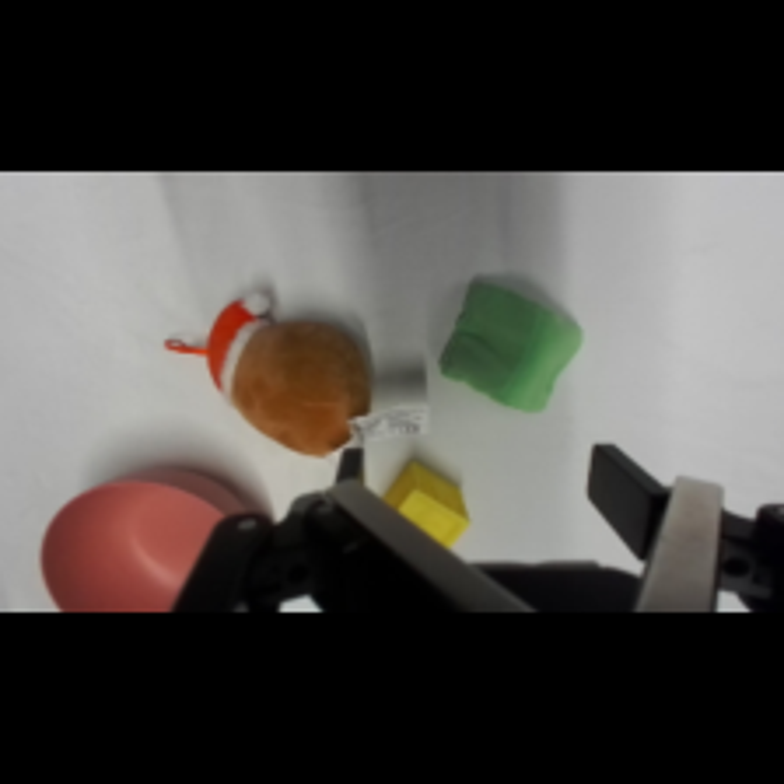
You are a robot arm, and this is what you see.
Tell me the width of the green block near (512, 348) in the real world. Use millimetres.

79 millimetres or so.

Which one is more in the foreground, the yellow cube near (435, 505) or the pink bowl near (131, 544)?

That's the yellow cube.

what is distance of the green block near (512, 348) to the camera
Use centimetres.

I'd say 30.1 centimetres.

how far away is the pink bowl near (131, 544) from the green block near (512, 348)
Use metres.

Just about 0.378 metres.

